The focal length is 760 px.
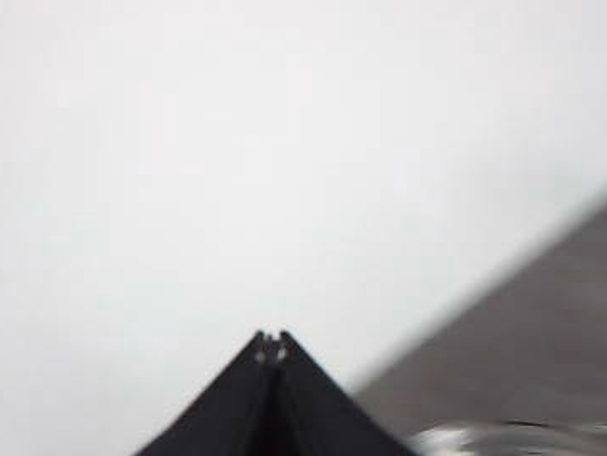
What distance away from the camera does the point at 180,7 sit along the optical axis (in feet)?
2.458

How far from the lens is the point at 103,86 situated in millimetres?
724

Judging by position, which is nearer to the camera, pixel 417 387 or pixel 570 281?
pixel 417 387

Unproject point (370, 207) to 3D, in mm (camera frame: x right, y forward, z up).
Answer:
(84, 957, 25)

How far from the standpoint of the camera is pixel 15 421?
766 millimetres

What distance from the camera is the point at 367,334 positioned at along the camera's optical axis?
101.4 centimetres

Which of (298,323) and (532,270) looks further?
(532,270)

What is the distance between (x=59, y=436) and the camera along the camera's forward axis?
31.54 inches

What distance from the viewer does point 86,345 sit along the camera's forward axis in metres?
0.786

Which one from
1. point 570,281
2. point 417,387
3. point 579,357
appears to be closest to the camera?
point 579,357

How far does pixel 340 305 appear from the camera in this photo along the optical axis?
3.204 feet

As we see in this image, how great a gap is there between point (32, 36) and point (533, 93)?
682 mm

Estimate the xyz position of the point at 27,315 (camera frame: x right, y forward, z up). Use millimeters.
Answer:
(-269, 738, -85)

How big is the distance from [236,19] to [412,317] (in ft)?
1.583

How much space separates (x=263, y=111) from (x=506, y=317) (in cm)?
44.8

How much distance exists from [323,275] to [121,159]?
1.017 feet

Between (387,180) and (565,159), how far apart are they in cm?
33.6

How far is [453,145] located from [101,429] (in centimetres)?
55.7

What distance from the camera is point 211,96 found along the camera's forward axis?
79.3cm

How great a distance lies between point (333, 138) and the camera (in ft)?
2.948

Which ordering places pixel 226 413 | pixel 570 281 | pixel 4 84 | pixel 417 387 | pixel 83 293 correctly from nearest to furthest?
pixel 226 413, pixel 4 84, pixel 83 293, pixel 417 387, pixel 570 281

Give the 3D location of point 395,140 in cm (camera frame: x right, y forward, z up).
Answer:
(11.5, 95.0, 10.9)

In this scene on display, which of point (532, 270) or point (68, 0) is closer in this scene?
point (68, 0)
